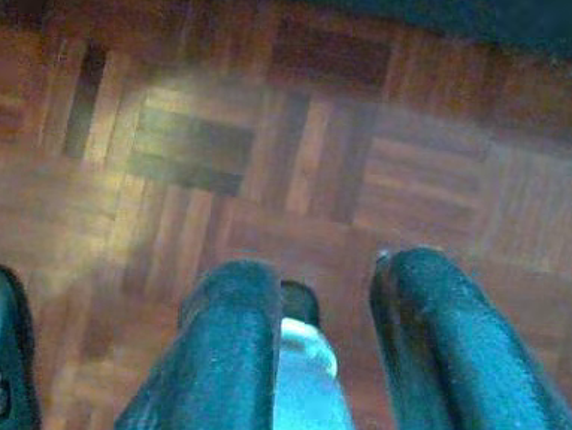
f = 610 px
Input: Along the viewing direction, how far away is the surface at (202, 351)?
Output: approx. 66 mm
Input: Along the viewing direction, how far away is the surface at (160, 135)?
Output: approx. 678 mm
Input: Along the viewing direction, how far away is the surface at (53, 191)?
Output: approx. 674 mm
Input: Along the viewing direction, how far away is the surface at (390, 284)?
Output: approx. 91 mm
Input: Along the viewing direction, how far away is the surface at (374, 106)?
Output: approx. 675 mm
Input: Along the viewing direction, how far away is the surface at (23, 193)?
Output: approx. 674 mm
